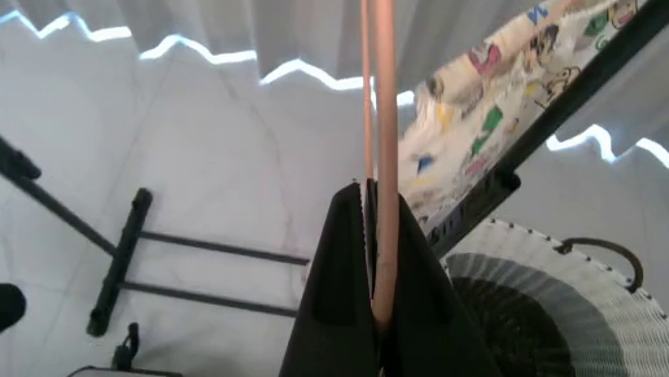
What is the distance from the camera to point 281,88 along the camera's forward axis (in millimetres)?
1400

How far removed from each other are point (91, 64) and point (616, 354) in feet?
5.39

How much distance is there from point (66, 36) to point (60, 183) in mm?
544

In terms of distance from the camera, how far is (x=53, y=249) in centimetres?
111.5

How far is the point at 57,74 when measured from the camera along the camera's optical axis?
1.34 m

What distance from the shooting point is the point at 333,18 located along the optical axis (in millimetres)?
1200

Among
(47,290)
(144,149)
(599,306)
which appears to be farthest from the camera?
(144,149)

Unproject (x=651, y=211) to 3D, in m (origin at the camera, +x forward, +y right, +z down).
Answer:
(1.324, 1.010, 0.075)

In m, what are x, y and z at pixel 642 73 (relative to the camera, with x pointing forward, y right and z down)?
(1.130, 0.827, -0.309)

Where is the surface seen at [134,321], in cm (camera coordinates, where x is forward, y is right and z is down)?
(105.4, -51.7, 34.5)

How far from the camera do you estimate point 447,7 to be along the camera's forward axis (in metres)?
1.06

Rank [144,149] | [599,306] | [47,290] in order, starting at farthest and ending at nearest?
[144,149] → [47,290] → [599,306]

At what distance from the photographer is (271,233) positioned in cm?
119.3

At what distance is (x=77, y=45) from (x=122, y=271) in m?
0.81

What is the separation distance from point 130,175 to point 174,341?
50.5 centimetres

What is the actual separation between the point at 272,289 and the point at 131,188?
1.685ft

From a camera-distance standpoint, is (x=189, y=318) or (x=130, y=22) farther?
(x=130, y=22)

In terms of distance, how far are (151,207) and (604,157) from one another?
56.79 inches

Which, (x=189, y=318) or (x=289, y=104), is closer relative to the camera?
(x=189, y=318)

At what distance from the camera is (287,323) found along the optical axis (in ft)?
3.56

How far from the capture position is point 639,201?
1.33 meters

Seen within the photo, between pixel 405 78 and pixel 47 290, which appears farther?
pixel 405 78

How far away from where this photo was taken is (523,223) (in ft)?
4.20
